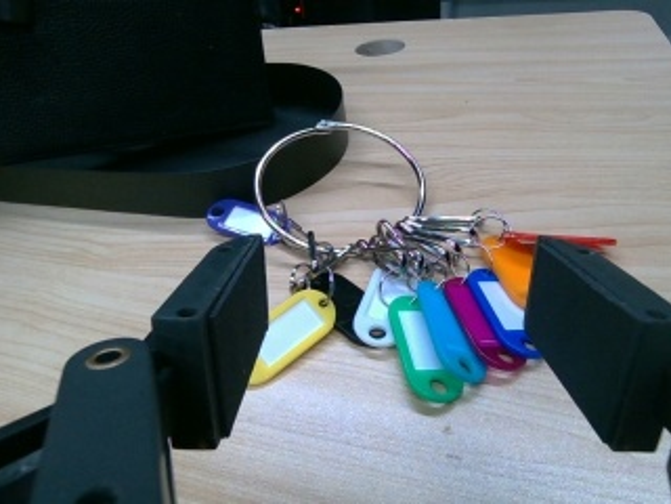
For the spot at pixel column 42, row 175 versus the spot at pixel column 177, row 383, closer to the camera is the spot at pixel column 177, row 383.
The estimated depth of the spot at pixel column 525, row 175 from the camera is 249 millimeters.
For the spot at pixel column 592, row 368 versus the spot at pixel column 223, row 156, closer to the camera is the spot at pixel column 592, row 368.
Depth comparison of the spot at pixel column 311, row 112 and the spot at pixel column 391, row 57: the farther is the spot at pixel column 391, row 57.
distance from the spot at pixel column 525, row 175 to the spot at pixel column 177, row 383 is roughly 229 millimeters
